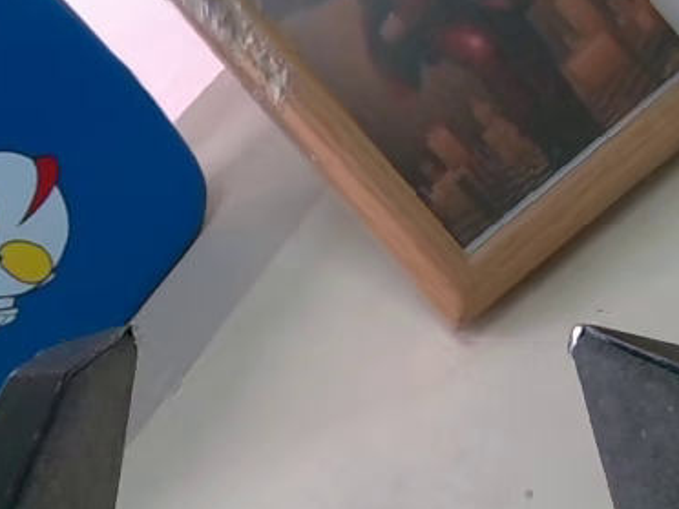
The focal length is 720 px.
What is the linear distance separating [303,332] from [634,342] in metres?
0.16

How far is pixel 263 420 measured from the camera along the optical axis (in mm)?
221

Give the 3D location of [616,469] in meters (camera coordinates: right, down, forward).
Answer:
(0.036, 0.029, 0.095)

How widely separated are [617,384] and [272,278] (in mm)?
212

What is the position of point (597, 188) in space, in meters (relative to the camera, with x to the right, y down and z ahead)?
(0.068, -0.017, 0.197)

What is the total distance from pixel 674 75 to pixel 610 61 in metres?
0.02

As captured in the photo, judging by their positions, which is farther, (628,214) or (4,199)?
(4,199)

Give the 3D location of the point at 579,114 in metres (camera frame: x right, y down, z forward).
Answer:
(0.066, -0.039, 0.207)

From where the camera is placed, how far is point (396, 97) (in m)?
0.21

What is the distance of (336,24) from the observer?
0.21 meters

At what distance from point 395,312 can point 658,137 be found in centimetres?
8.6

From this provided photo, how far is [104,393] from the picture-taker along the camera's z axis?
0.282 ft

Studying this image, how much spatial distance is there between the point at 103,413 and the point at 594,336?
2.65 inches

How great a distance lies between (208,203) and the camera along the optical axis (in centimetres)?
41.9

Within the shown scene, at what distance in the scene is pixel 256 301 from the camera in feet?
0.95

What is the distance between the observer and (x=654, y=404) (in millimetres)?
86

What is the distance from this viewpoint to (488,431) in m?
0.16

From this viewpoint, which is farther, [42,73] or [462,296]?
[42,73]

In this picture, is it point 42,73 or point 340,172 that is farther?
point 42,73

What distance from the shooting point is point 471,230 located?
0.20 meters

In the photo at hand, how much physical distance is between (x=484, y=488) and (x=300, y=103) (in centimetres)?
11.0
